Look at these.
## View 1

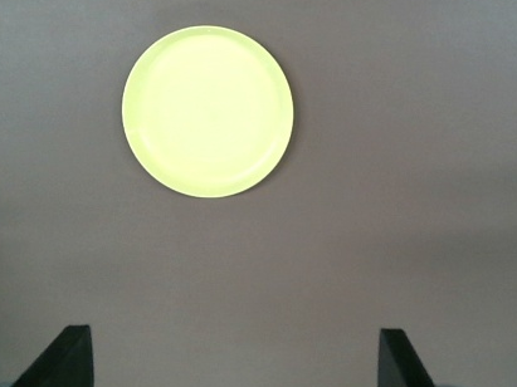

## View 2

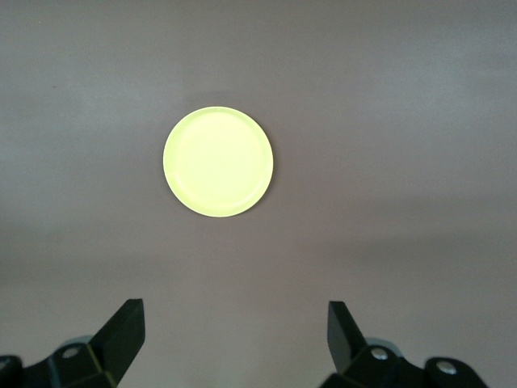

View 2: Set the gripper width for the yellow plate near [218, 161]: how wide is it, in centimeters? About 18.5 cm
